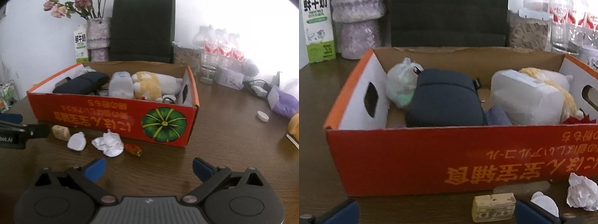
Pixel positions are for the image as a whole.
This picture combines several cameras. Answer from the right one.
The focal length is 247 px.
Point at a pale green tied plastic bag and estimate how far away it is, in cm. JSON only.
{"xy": [402, 83], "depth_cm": 29.6}
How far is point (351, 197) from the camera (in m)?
0.20
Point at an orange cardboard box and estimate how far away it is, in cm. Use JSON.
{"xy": [473, 158], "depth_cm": 18.3}
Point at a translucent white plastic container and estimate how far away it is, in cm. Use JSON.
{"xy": [525, 102], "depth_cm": 24.7}
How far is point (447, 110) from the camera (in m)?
0.21
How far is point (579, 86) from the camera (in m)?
0.33
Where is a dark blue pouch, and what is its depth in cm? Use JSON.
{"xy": [445, 98], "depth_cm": 22.5}
